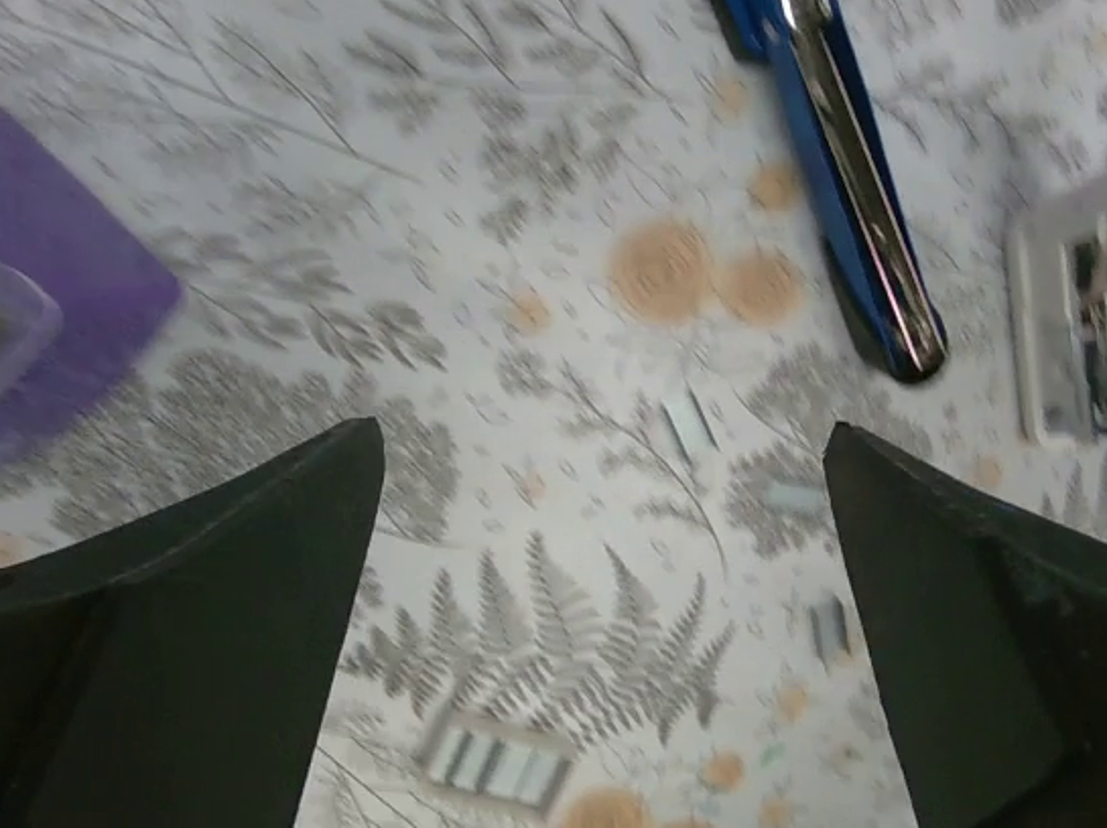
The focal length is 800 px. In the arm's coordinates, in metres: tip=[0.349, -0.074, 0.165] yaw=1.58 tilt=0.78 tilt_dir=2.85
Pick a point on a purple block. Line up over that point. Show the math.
Purple block: at (43, 228)
Spot straight below the gripper: (497, 342)
Error right in the picture ≈ -0.127 m
Error up in the picture ≈ 0.041 m
Picture right, in the arm's axes = (cos(yaw), sin(yaw)) = (cos(1.58), sin(1.58)) = (-0.009, 1.000)
Picture up, in the arm's axes = (-sin(yaw), cos(yaw)) = (-1.000, -0.009)
Move = error right · picture right + error up · picture up = -0.127 · (-0.009, 1.000) + 0.041 · (-1.000, -0.009) = (-0.040, -0.127) m
New position = tip + move = (0.349, -0.074) + (-0.040, -0.127) = (0.309, -0.201) m
Length of the move = √((-0.040)² + (-0.127)²) = 0.133 m
Already lined up (within 0.02 m)? 0.133 ≥ 0.02, so no
